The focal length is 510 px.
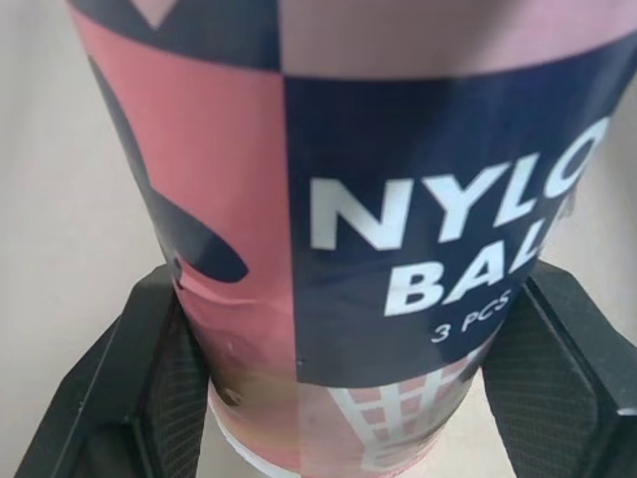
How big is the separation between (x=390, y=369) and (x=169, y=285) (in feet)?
0.110

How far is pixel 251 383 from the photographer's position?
6.8 centimetres

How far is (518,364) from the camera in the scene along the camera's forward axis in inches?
2.84

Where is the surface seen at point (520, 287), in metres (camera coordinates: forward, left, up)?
(0.066, -0.026, -0.006)

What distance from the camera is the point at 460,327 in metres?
0.061

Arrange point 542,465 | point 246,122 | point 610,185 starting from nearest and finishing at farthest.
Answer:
point 246,122 → point 542,465 → point 610,185

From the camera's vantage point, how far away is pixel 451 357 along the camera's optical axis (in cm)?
6.5

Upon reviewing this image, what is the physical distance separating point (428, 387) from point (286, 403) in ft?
0.062

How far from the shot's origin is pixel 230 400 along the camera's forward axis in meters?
0.077

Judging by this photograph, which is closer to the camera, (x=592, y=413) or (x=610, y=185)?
(x=592, y=413)

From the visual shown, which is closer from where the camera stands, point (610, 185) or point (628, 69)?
point (628, 69)

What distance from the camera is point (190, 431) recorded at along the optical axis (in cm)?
7.1

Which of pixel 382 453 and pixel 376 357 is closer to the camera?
pixel 376 357

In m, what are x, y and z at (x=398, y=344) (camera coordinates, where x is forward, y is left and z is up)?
(0.059, -0.009, -0.012)

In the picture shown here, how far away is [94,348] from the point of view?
64mm

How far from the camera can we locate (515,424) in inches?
2.87

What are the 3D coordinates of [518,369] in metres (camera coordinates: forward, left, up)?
(0.072, -0.028, -0.018)

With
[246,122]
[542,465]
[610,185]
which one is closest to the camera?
[246,122]

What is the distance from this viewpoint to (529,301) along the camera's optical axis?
0.228 feet

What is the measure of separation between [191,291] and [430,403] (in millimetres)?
37

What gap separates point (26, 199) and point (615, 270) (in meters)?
0.170
